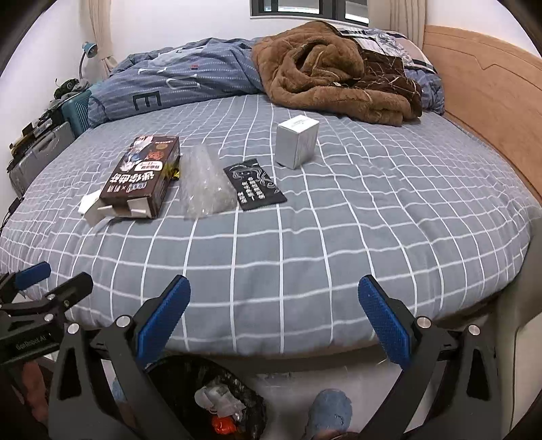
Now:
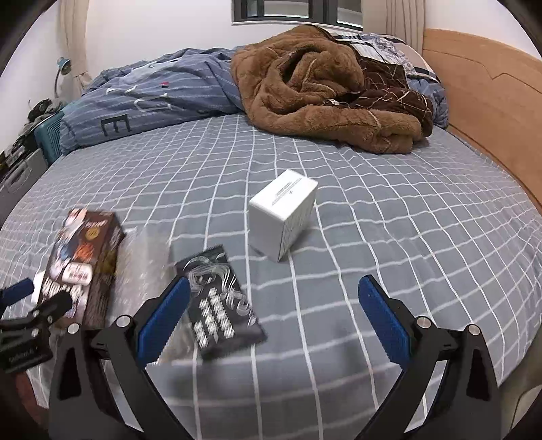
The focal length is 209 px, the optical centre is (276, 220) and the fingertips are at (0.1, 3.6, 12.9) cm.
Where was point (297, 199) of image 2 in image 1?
[306, 126]
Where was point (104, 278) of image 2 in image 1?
[167, 175]
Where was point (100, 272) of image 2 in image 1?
[166, 169]
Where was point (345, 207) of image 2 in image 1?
[340, 146]
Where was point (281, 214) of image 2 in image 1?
[296, 130]
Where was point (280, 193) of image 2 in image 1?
[295, 123]
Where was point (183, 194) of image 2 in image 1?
[222, 138]
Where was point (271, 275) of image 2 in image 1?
[289, 174]
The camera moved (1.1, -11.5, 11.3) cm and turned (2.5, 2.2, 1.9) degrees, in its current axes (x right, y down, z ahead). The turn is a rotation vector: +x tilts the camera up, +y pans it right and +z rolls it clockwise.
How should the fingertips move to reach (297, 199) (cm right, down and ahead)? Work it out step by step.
In image 1: (306, 126)
Lens distortion: too large to triangulate
Depth by eye: about 19.7 cm
Right of the camera = (x - centre x) * depth / focal length = (297 - 276) * 19.7 / 209 = 2.0 cm
Down from the camera = (y - centre y) * depth / focal length = (199 - 220) * 19.7 / 209 = -2.0 cm
From the fingertips = (right, down, depth) - fingertips = (2.0, -2.0, 19.7) - (0.1, 3.6, 12.9) = (1.9, -5.6, 6.8) cm
Between the fingers? no
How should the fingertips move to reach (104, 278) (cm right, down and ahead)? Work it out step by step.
In image 1: (167, 175)
Lens distortion: too large to triangulate
Depth by eye: about 16.4 cm
Right of the camera: about -18.8 cm
Down from the camera: about 6.3 cm
From the fingertips = (right, down, depth) - fingertips = (-18.8, 6.3, 16.4) - (0.1, 3.6, 12.9) = (-18.9, 2.7, 3.5) cm
Between the fingers? no
